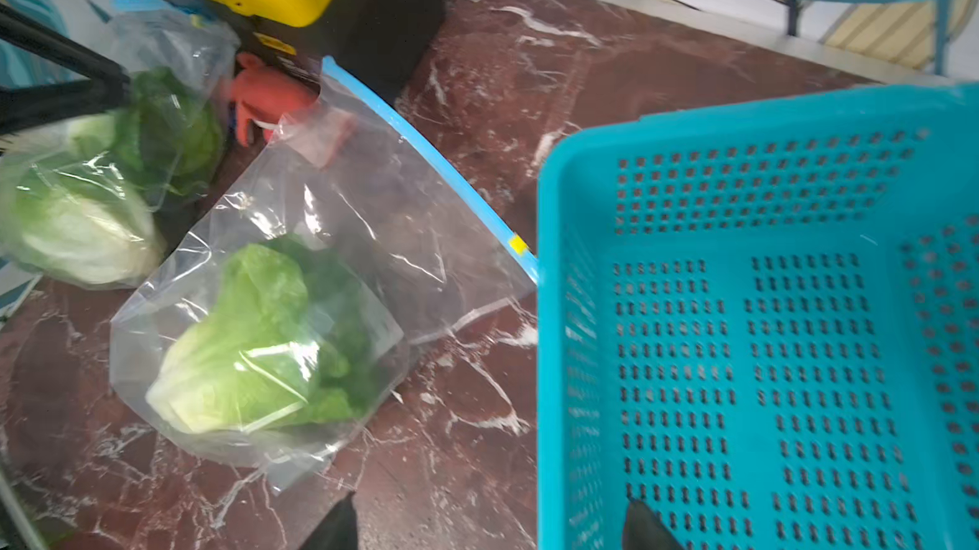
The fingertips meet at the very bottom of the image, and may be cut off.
Q: What's the approach distance from the fingertips to the cabbage at pixel (270, 363)?
A: about 164 mm
Q: Align with the cabbage at pixel (270, 363): left or right?
A: left
